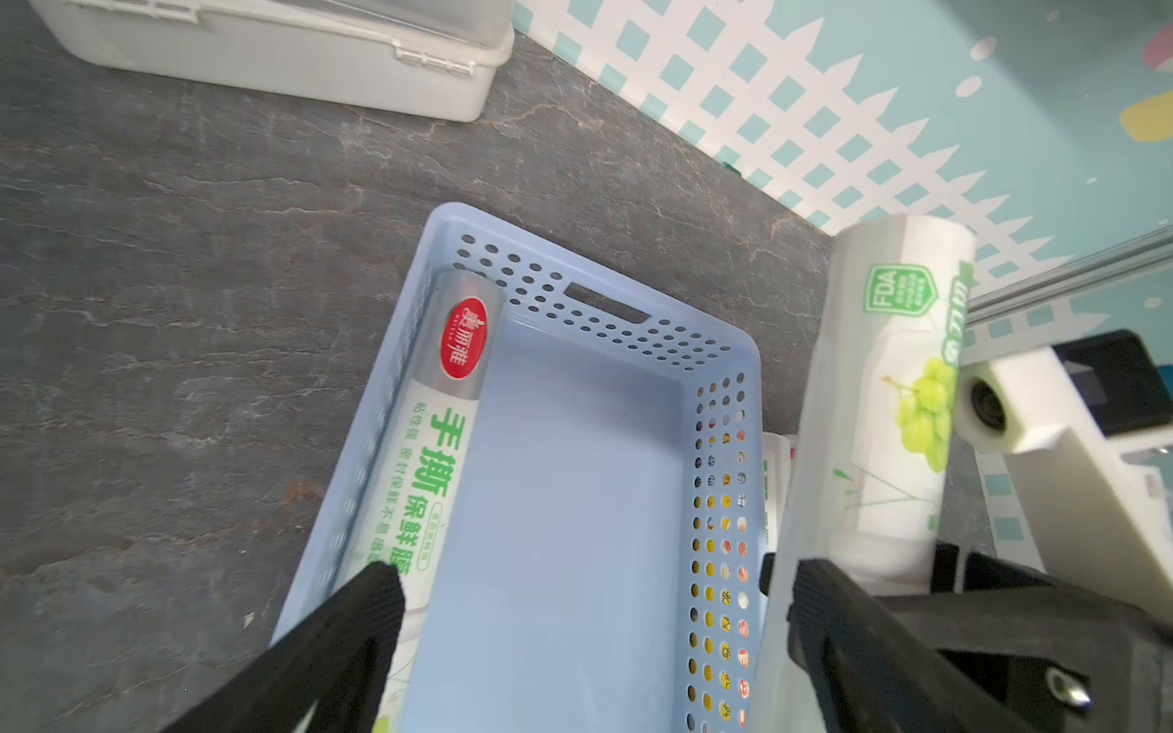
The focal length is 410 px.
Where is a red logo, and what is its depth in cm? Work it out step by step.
Location: (462, 342)
Edges: (450, 376), (478, 299)
Span in pixels = √((478 − 450)² + (376 − 299)²) = 82 px
True span ≈ 5.1 cm
Depth = focal length × true span ÷ span in pixels = 410 × 5.1 ÷ 82 = 25.5 cm
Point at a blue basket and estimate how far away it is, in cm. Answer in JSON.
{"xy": [596, 581], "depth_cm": 28.9}
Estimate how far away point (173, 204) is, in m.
0.248
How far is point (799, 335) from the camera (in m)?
0.494
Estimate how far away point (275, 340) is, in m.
0.250
